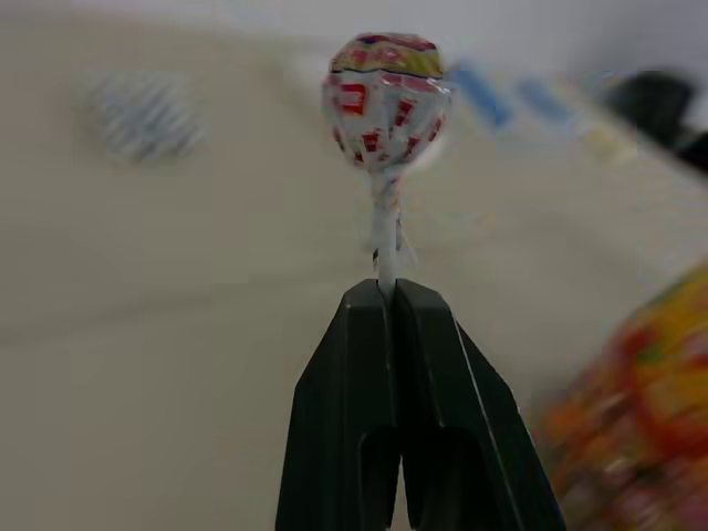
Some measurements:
Quick sanity check: the surface at [396, 104] more than 5 cm out from the camera?
1) Yes 2) No
Answer: 1
Where along the depth axis is the surface at [403, 75], counting from the camera?
1) 4.7 cm 2) 21.6 cm 3) 46.2 cm 4) 10.1 cm
Answer: 4
How far does the surface at [378, 315] lie from the point of view of this shot?
1) 7.3 cm 2) 14.1 cm
Answer: 1
Guess how far the surface at [376, 320] is from the lens.
1) 15.1 cm 2) 7.2 cm
Answer: 2
